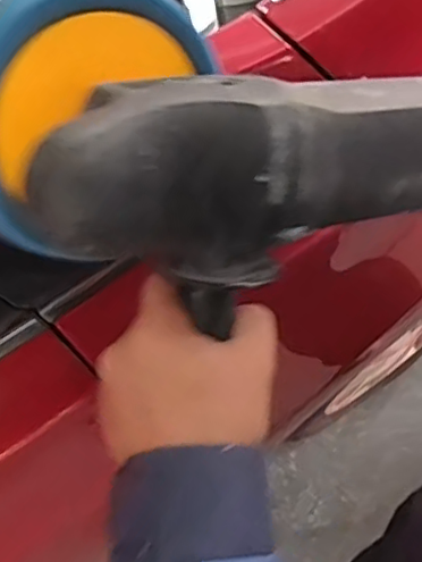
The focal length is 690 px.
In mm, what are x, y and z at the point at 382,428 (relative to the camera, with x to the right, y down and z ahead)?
(318, 272, 1278)

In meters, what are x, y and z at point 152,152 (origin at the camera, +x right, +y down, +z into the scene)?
(-0.023, -0.051, 0.274)

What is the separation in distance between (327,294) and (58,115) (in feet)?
1.679

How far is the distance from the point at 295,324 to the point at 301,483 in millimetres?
521

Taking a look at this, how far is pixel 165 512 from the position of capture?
12.10 inches

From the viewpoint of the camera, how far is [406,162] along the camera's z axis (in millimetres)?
348

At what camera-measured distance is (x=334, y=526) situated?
1215mm

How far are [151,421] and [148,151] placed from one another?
12.7cm

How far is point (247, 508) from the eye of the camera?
312 millimetres

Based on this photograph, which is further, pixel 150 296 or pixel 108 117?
pixel 150 296

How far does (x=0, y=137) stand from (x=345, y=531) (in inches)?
42.15

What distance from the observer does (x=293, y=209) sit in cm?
31.0

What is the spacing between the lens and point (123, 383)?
1.081 ft

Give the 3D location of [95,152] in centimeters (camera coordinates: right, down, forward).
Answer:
(-4.4, -4.9, 26.0)

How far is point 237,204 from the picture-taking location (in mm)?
300

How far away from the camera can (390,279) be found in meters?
0.807

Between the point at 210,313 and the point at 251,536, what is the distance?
0.343ft

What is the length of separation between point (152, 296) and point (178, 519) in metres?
0.102

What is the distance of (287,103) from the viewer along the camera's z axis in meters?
0.293
